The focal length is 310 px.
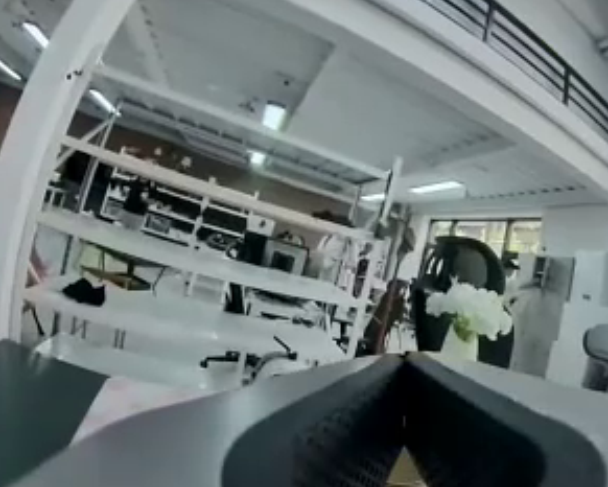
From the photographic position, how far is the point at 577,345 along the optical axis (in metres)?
2.60

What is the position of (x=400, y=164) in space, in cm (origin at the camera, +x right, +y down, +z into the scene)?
(62.0, -52.3, 197.5)

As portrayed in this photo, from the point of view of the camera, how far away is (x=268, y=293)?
2725 mm

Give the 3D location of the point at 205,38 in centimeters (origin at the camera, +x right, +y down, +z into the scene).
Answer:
(-106.7, -193.7, 280.1)

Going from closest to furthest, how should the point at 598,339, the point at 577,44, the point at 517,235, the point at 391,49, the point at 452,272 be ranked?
the point at 598,339 < the point at 452,272 < the point at 391,49 < the point at 577,44 < the point at 517,235

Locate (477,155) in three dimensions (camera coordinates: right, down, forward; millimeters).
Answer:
(1840, -935, 2961)

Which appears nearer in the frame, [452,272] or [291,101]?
[452,272]

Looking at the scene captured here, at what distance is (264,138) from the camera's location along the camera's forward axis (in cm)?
209.5

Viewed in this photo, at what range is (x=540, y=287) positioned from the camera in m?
3.25

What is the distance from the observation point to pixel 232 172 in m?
5.91

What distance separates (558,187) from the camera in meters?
3.36

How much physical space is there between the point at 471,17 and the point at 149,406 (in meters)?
3.21

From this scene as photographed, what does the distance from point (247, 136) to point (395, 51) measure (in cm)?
121.7

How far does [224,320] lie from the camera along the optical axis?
2.27m

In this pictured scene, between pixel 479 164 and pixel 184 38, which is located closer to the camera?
pixel 184 38

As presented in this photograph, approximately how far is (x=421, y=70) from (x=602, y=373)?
11.471 ft

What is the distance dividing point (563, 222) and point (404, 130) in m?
2.56

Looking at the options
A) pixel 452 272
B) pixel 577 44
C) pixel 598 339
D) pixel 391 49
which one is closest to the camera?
pixel 598 339

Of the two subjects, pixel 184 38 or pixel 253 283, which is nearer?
pixel 253 283

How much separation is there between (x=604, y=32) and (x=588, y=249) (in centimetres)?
320.5

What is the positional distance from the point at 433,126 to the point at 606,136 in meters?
2.38

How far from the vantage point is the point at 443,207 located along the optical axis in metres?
5.15

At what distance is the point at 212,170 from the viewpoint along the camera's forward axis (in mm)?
5841
